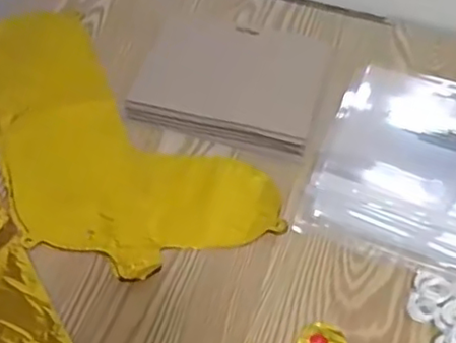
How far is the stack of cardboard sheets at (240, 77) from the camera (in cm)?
68.6
